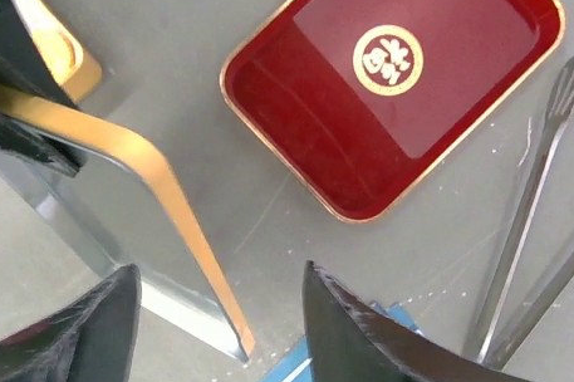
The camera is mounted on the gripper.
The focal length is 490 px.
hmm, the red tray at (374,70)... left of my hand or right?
Right.
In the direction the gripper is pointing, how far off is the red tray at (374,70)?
0.254 m.
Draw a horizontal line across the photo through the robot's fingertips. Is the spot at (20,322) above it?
No.
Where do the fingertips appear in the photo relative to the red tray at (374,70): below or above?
Below.
